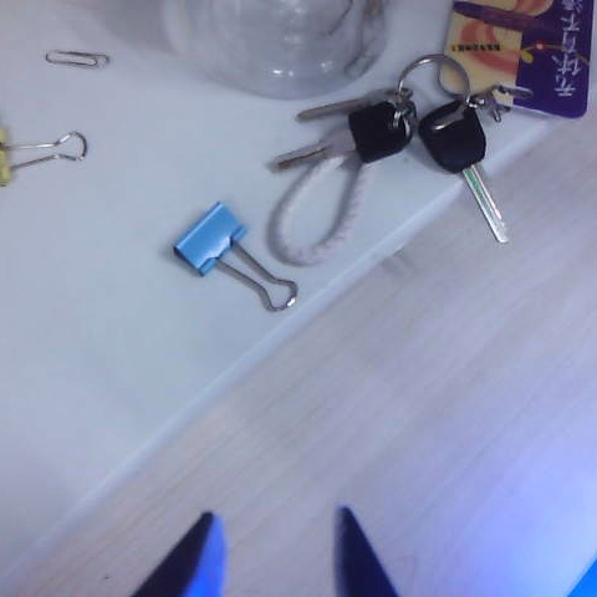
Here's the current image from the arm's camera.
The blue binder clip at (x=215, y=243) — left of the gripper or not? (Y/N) Y.
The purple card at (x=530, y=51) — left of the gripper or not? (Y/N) N.
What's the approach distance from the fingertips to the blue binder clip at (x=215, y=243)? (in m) 0.133 m.
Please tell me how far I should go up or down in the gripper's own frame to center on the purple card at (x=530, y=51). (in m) 0.052 m up.
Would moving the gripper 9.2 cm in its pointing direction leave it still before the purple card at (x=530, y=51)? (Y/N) Y.
